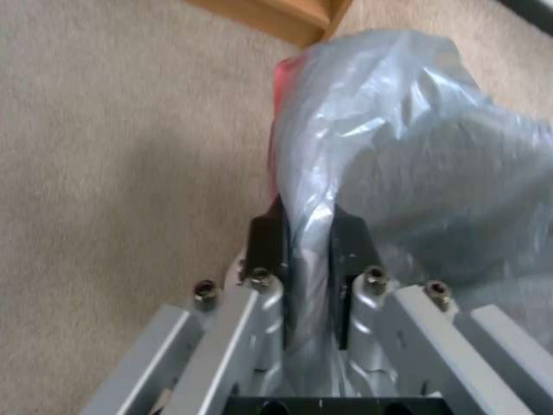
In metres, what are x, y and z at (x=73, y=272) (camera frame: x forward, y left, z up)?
(0.294, 0.213, -0.052)

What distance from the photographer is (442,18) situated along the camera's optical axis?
0.692 metres

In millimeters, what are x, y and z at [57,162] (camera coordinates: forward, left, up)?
(309, 242, 37)

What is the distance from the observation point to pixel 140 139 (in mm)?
349

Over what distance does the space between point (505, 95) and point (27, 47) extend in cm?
98.8

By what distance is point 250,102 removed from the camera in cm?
41.9

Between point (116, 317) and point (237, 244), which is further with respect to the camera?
point (237, 244)

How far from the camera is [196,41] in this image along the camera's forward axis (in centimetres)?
40.4

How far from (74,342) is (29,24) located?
279mm

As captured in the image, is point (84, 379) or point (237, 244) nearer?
point (84, 379)

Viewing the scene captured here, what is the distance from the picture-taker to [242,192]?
387mm

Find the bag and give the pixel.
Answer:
(415,155)

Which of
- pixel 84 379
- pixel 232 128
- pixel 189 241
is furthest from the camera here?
pixel 232 128

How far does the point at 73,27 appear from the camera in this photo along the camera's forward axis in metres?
0.344

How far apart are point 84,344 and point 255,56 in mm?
359

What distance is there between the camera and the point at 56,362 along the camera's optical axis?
274mm

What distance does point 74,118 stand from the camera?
32.5 cm

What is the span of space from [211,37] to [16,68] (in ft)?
0.753
